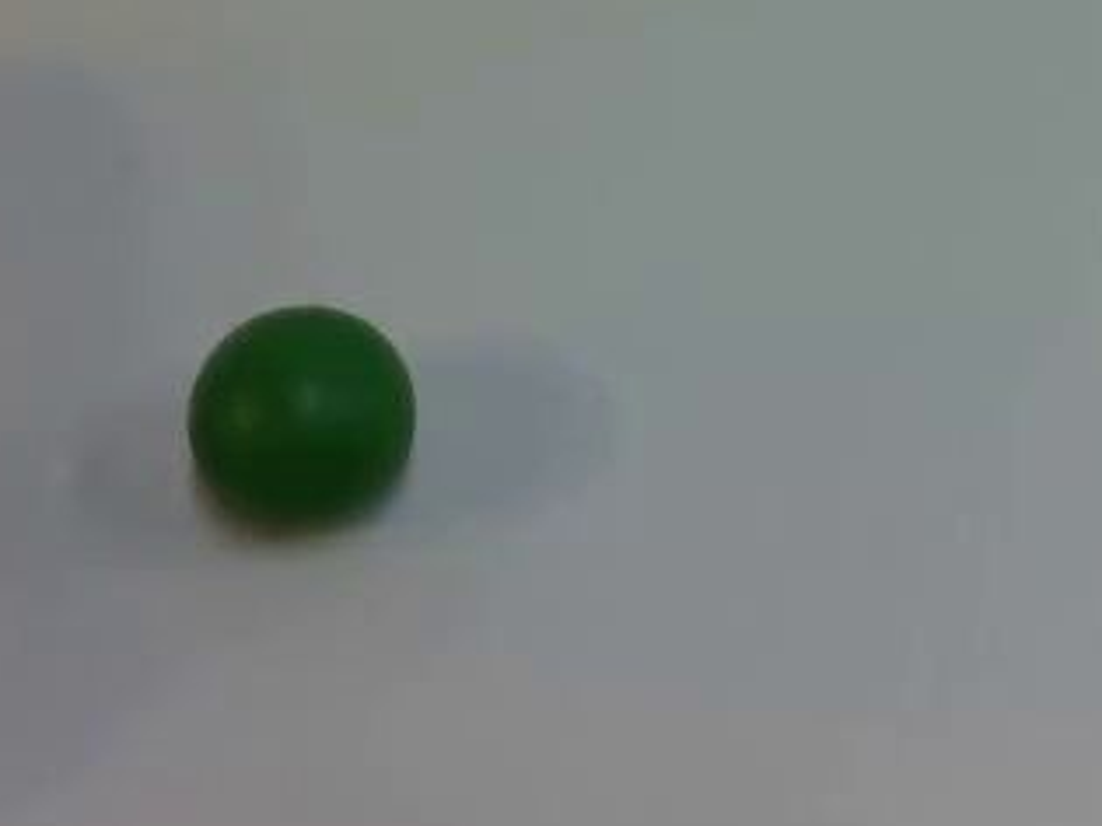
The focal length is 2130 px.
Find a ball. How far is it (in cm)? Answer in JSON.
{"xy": [306, 411], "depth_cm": 42.0}
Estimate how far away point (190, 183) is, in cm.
50.2
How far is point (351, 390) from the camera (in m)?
0.425
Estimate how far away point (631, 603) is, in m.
0.429
